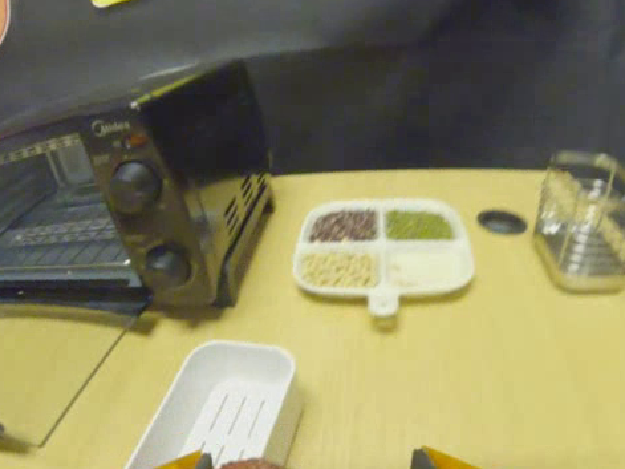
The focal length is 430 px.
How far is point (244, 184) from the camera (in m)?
0.411
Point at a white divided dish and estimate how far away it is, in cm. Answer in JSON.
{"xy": [374, 267], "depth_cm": 36.9}
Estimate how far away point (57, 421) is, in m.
0.279
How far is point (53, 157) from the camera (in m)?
0.498
